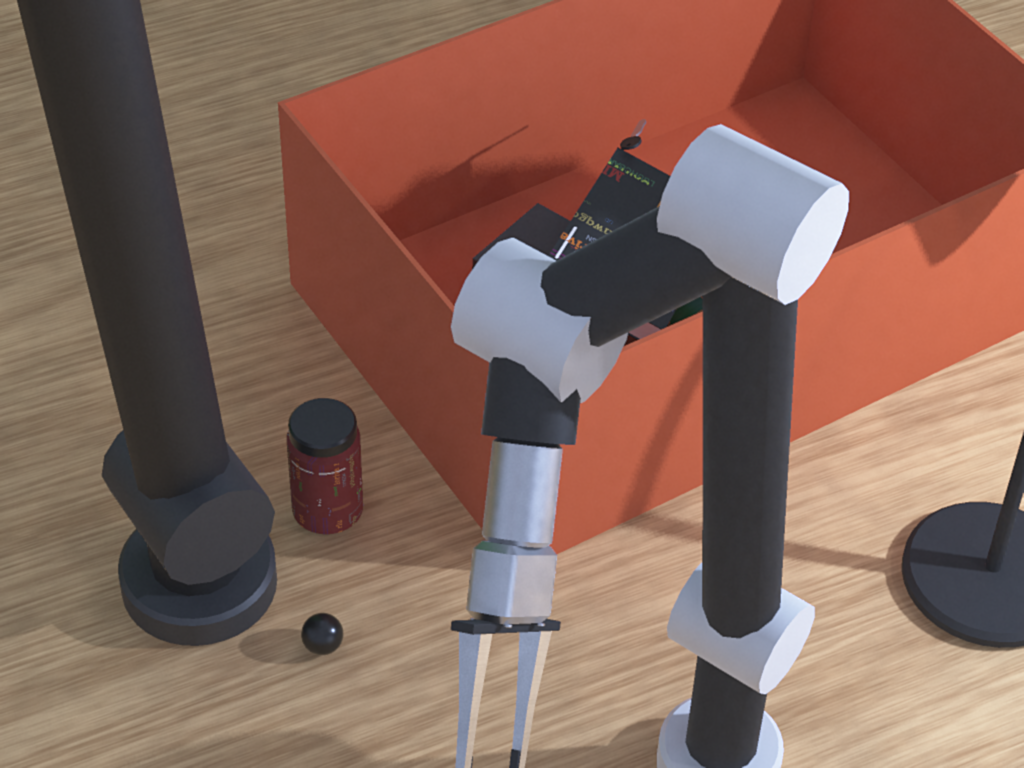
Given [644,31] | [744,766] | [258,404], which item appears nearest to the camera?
[744,766]

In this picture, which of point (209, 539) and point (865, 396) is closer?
point (209, 539)

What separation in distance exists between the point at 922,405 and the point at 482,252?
41.8 centimetres

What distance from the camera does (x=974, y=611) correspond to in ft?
6.007

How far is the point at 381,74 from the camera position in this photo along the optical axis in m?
1.976

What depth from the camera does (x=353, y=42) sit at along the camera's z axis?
7.680 ft

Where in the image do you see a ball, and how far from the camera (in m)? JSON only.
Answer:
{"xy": [322, 634], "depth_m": 1.785}

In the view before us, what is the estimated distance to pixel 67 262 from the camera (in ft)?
6.921

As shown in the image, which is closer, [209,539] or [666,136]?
[209,539]

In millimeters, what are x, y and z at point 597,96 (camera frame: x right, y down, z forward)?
(82, -277, 2155)

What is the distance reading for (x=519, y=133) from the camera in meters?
2.128

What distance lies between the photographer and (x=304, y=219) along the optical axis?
1.992 metres

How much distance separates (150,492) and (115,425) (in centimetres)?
27.2

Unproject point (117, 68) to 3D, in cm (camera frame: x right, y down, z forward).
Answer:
(-24.6, -19.7, 139.5)

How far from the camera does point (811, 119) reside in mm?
2268

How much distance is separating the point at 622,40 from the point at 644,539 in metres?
0.509

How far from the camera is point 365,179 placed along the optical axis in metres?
2.053

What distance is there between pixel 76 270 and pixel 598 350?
3.015 feet
